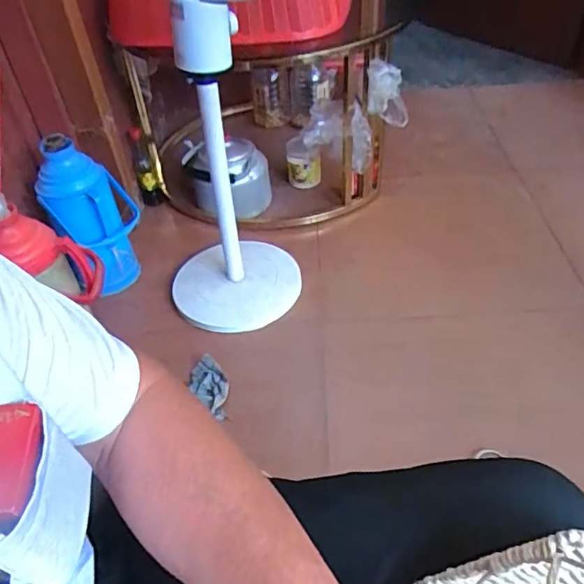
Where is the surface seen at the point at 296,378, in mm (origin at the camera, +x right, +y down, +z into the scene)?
(10, 184, 1151)

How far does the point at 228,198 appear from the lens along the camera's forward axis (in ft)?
3.61

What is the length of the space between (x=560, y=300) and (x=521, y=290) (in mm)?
79

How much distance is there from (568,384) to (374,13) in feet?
3.61

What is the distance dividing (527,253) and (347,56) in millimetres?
587

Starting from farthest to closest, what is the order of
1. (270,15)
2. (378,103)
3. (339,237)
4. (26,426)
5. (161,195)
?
(161,195) → (339,237) → (378,103) → (270,15) → (26,426)

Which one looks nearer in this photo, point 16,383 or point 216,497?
point 16,383

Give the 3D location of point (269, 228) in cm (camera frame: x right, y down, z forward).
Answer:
(-5.7, -16.5, 140.5)

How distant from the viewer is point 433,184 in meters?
1.56

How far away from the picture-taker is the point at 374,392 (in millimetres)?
1056

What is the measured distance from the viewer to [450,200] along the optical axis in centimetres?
152.0

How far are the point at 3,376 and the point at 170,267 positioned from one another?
116.4 centimetres

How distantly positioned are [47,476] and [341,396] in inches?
33.45

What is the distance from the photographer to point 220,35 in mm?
839

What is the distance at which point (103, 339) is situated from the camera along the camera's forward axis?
1.177 ft

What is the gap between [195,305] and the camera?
1.21 metres

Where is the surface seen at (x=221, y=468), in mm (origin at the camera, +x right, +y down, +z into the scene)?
(-44, 111, 341)

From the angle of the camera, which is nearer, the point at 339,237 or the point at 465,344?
the point at 465,344

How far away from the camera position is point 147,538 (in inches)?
13.59

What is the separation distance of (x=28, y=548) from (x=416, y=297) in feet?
3.39

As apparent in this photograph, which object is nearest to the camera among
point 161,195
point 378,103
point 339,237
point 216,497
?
point 216,497

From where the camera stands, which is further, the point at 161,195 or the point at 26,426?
the point at 161,195

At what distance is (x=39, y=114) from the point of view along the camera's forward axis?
3.927ft
